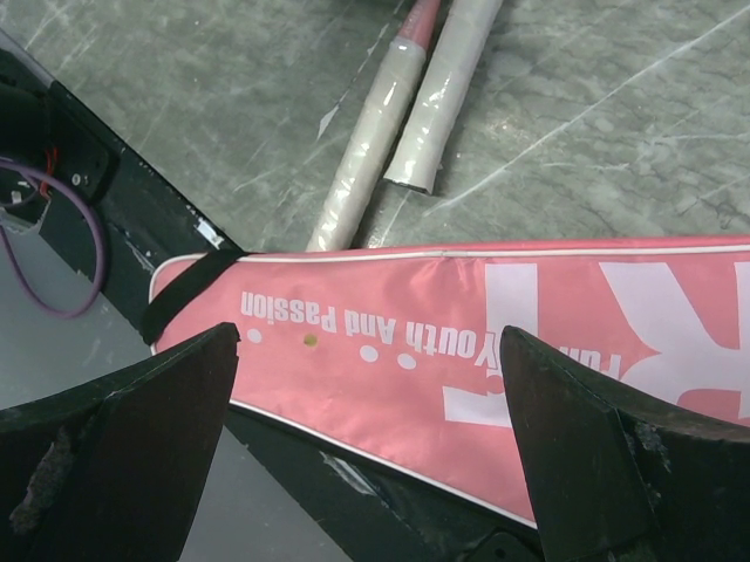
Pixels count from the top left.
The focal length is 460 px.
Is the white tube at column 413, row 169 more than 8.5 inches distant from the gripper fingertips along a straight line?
no
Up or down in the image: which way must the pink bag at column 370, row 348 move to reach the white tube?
up
